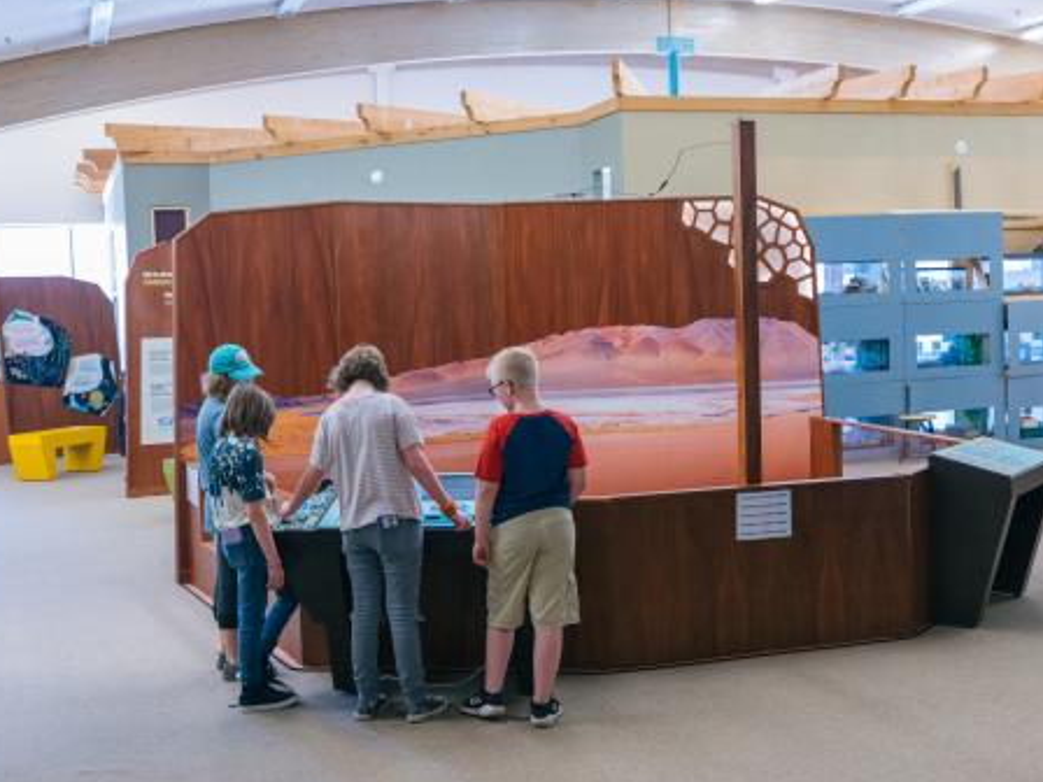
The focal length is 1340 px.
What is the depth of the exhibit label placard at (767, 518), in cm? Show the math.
Endpoints: (734, 515), (792, 515)
Physical size ~ 25.8 cm
Size in the image = 792 - 734 = 58 px
Depth = focal length * physical size / size in the image = 1340 * 25.8 / 58 = 596.1 cm
